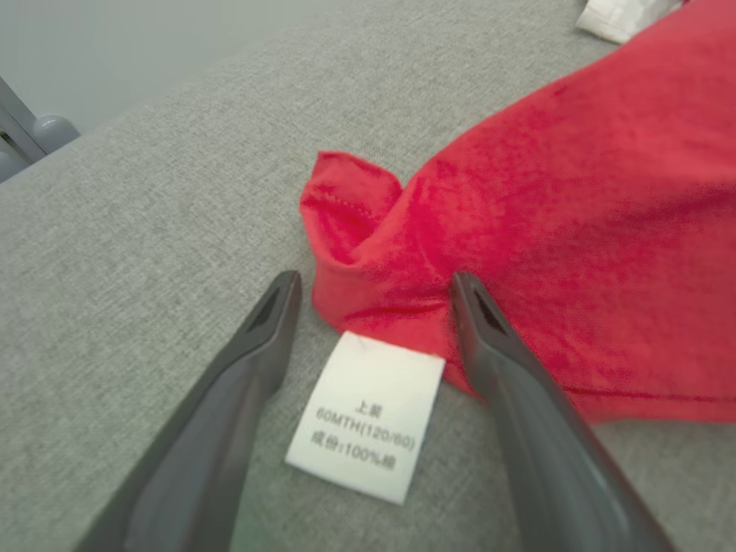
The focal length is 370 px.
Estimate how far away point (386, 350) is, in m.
0.094
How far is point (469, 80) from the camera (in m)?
0.166
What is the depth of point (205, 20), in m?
0.458
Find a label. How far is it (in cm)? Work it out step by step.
Location: (364, 417)
Opposite edges: (342, 486), (388, 343)
Apparent span = sqrt((388 - 342)^2 + (486 - 343)^2) = 150 px
Actual span ≈ 3.3 cm
Distance from the camera = focal length * actual span / apparent span = 370 * 3.3 / 150 = 8.1 cm
